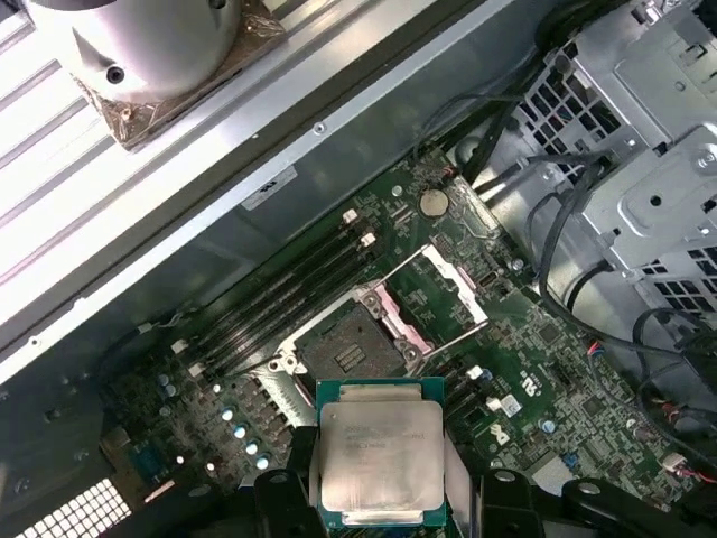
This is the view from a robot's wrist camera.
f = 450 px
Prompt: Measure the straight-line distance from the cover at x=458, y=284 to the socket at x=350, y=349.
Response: approximately 88 mm

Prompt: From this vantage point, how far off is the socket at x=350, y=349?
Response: approximately 311 mm

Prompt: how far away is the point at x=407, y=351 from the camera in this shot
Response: approximately 306 mm

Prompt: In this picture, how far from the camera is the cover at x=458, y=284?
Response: approximately 310 mm

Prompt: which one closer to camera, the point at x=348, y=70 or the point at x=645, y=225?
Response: the point at x=348, y=70

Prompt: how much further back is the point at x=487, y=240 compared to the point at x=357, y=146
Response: approximately 77 mm

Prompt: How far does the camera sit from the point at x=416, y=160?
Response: approximately 305 mm

